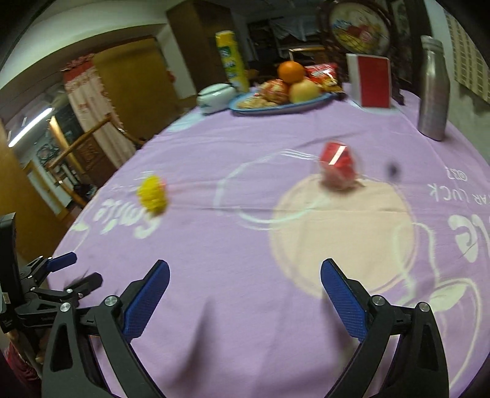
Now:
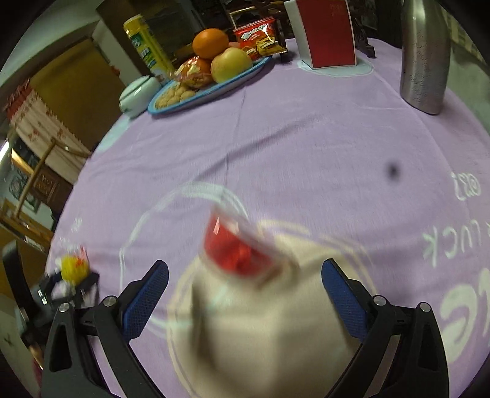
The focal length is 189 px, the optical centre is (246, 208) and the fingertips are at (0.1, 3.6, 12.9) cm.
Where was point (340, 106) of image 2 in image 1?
[379, 129]
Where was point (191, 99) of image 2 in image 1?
[272, 108]
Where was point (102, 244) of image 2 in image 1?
[195, 179]
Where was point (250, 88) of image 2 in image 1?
[319, 112]
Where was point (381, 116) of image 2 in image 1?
[404, 137]
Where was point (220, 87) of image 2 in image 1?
[296, 105]
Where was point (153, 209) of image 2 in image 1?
[254, 161]
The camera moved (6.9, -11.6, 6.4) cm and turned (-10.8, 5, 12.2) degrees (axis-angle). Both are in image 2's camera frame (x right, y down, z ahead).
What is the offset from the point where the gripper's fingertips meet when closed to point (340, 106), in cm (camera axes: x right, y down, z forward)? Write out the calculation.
In image 1: (379, 129)
Lens distortion: too large to triangulate
Estimated depth ≈ 17.7 cm
Right of the camera ≈ 11.0 cm
Down from the camera ≈ -12.0 cm
From the fingertips = (right, down, depth) - fingertips = (11.0, -12.0, 17.7) - (0.1, 3.6, 12.9) = (10.9, -15.6, 4.8) cm
Between the fingers? no
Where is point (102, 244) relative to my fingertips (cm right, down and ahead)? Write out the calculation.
In image 1: (195, 179)
Lens distortion: too large to triangulate
Estimated depth ≈ 18.9 cm
Right of the camera ≈ -18.6 cm
Down from the camera ≈ 4.6 cm
From the fingertips = (right, down, depth) - fingertips = (-18.6, 4.6, 18.9) - (0.1, 3.6, 12.9) = (-18.7, 1.0, 6.0) cm
Between the fingers? no
